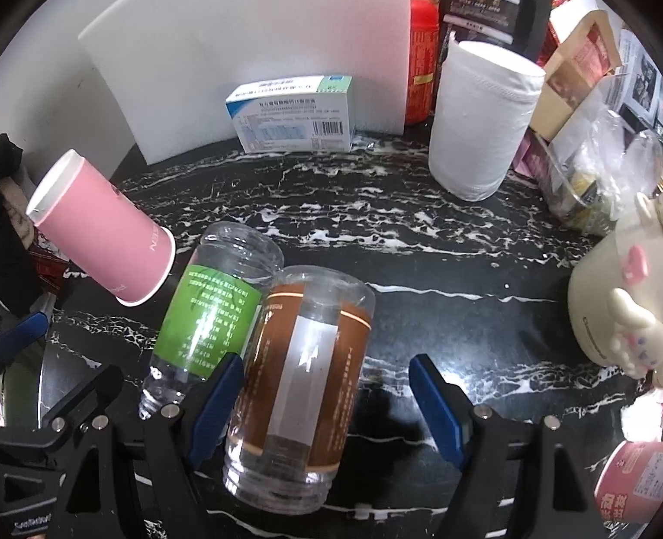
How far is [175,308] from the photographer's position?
12.9cm

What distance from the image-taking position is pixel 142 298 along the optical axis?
0.20 metres

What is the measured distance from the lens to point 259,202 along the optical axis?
235 millimetres

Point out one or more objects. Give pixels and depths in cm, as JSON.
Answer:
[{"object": "black marble table", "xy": [457, 262], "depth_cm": 18.9}]

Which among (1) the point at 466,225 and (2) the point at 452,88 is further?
(1) the point at 466,225

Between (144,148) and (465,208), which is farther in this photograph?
(144,148)

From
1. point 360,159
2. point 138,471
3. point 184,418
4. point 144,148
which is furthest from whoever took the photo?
point 144,148

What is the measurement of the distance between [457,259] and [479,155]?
8.7 cm

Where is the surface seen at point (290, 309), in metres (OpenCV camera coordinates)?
(-0.019, 0.018, 0.120)

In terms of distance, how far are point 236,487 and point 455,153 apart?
265 mm

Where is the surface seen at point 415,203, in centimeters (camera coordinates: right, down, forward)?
(7.2, -5.7, 21.7)

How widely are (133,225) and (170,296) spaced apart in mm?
70

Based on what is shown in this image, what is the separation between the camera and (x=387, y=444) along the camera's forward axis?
0.14 metres

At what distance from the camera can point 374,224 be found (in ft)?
0.69

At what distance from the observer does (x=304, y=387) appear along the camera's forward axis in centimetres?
10.4

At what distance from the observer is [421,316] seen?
6.81 inches

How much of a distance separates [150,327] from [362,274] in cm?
18.5

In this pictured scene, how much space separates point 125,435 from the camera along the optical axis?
5.5 centimetres
